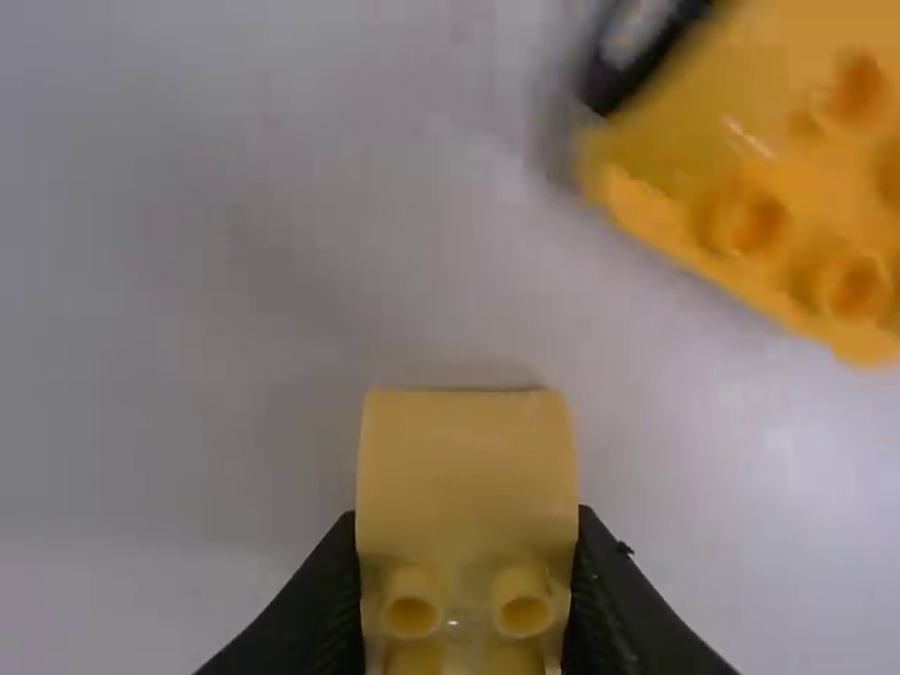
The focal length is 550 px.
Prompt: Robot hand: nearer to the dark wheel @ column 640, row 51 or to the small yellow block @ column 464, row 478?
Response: the small yellow block

